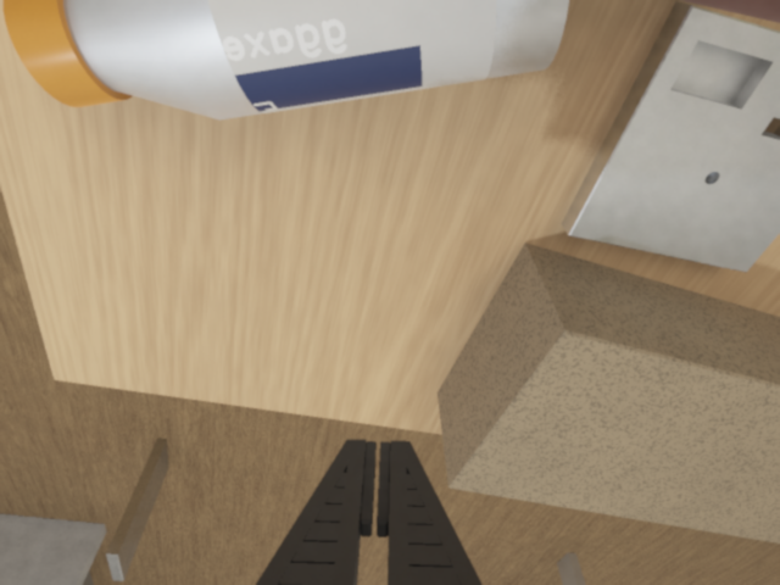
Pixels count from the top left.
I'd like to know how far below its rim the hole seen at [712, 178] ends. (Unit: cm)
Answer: 0.4
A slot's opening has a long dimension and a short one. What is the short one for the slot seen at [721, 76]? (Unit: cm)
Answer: 1.4
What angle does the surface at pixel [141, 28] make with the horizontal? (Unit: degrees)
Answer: 24
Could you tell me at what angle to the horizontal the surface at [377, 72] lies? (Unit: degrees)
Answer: 38
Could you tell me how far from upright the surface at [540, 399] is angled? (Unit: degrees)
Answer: 90
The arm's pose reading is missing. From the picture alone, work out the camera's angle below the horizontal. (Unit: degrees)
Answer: 52
